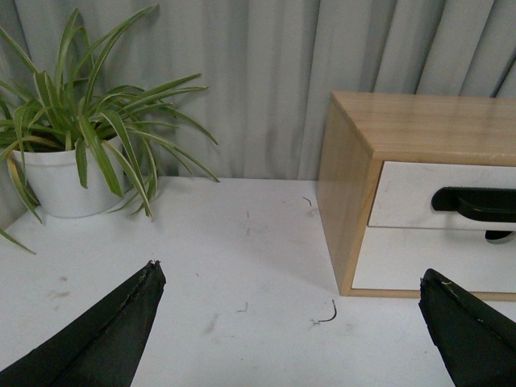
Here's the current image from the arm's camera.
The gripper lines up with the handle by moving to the right.
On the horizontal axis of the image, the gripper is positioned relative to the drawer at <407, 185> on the left.
